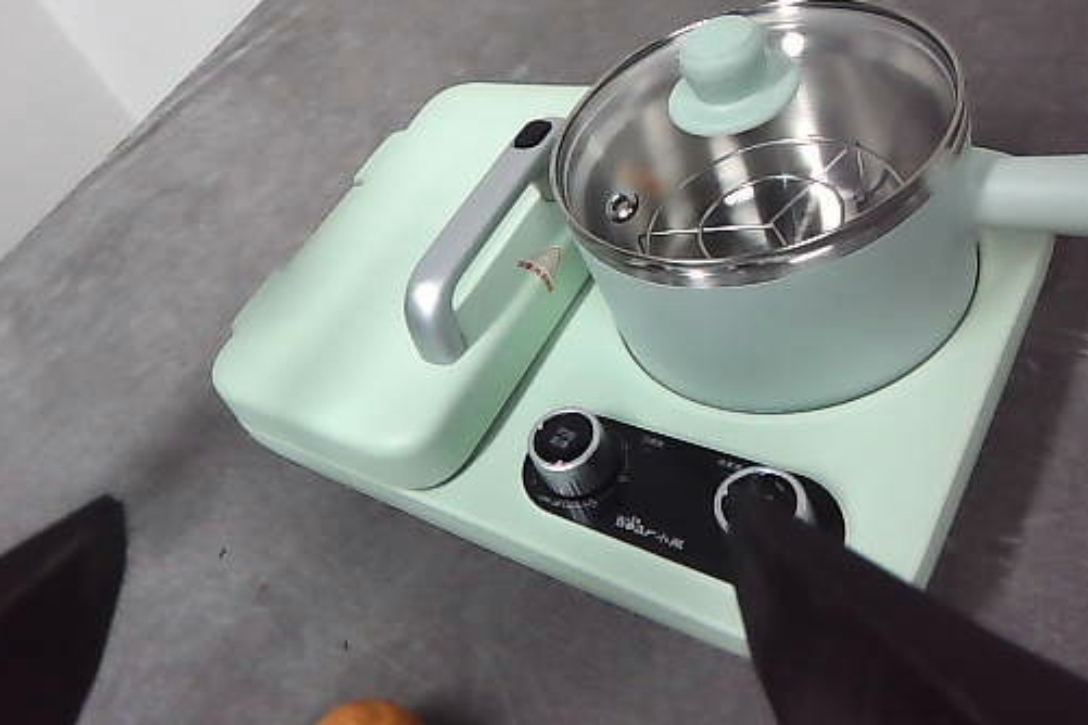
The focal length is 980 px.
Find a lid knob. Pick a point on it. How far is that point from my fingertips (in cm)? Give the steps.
Where the fingertips would meet: at (433, 525), depth ≈ 12.3 cm
Lid knob: at (739, 81), depth ≈ 36.5 cm
Ahead = object depth - fingertip depth = 36.5 - 12.3 = 24.2 cm
Right of the fingertips ≈ 11.5 cm
Down from the fingertips ≈ -10.7 cm
Distance = sqrt(ahead^2 + right^2 + down^2) = sqrt(24.2^2 + 11.5^2 + (-10.7)^2) = 28.9 cm
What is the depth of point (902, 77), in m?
0.38
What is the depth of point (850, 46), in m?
0.40
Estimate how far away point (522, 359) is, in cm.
46.2
